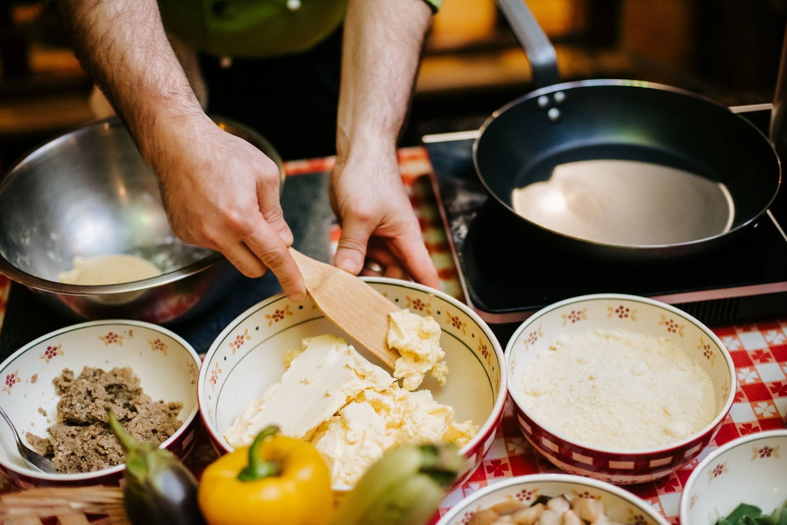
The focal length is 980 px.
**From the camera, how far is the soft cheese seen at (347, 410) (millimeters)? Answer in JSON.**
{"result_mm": 768}

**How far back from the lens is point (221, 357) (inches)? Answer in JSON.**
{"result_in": 31.9}

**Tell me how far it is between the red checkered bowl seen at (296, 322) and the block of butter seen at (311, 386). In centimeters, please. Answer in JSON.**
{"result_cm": 9.1}

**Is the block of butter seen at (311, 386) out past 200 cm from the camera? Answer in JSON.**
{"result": false}

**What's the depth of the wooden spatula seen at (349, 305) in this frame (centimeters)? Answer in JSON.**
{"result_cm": 84.1}

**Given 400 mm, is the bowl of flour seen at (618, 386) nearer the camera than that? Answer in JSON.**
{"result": false}

